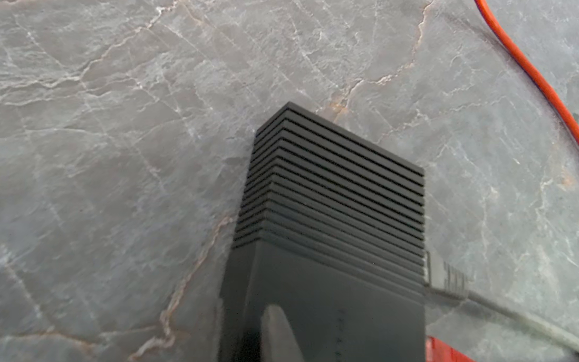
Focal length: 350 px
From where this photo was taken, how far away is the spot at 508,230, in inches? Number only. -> 8.7
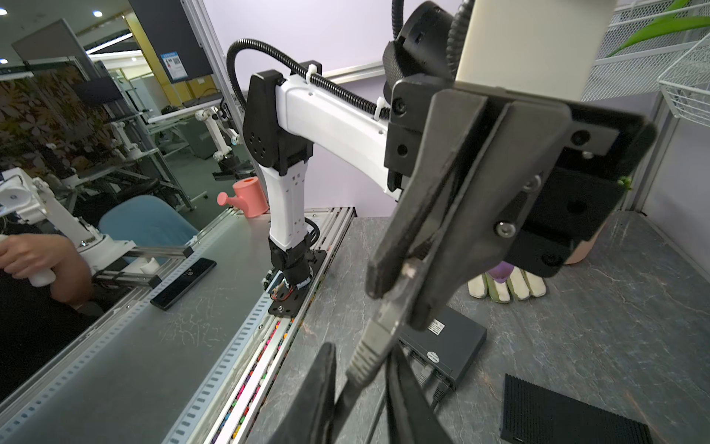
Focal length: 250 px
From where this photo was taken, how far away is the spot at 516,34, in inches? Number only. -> 3.6
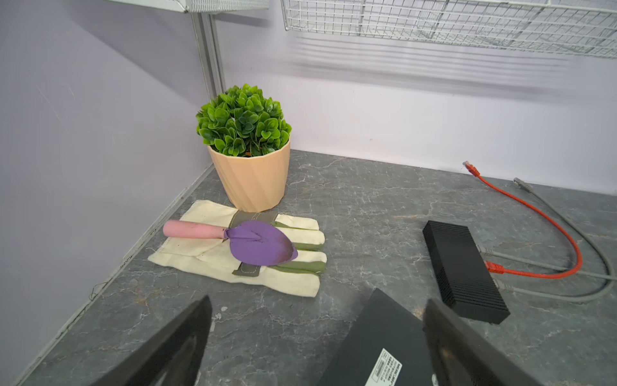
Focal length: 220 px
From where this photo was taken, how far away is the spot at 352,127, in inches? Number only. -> 22.2
